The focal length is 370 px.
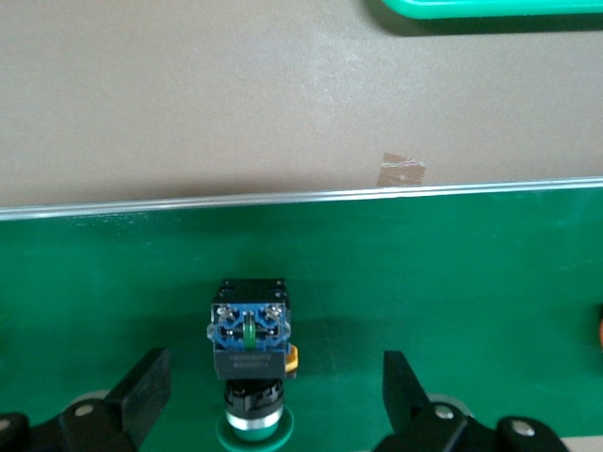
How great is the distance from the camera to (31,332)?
18.1cm

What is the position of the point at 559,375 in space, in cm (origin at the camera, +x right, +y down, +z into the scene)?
(14.1, 8.2, 20.0)

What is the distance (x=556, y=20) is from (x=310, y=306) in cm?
22.6

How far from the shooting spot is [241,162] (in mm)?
234

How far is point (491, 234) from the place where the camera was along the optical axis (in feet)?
0.588

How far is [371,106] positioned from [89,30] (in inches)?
6.84

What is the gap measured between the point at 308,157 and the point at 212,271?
100 millimetres

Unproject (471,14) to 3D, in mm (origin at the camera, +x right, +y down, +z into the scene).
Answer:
(92, -117, 198)

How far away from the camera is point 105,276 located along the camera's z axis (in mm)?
177

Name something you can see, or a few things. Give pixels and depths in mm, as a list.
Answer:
- green-capped button (250,363): 141 mm

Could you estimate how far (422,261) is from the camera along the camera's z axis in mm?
181

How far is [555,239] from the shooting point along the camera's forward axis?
18.1 centimetres

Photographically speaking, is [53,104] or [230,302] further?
[53,104]

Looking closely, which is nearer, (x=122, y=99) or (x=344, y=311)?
(x=344, y=311)

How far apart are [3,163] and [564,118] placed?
361 millimetres

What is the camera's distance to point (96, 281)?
0.177 m

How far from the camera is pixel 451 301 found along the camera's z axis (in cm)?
18.7

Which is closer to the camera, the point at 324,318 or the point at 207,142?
the point at 324,318
